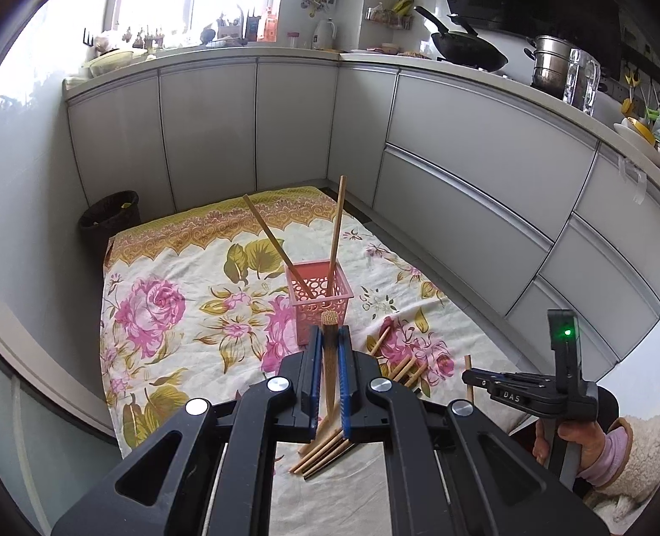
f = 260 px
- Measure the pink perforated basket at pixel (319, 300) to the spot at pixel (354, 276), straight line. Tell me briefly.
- Close to 19.9 cm.
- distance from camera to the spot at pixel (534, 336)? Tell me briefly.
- It's about 64.4 cm away.
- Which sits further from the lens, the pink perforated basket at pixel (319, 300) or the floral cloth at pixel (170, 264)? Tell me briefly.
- My answer is the floral cloth.
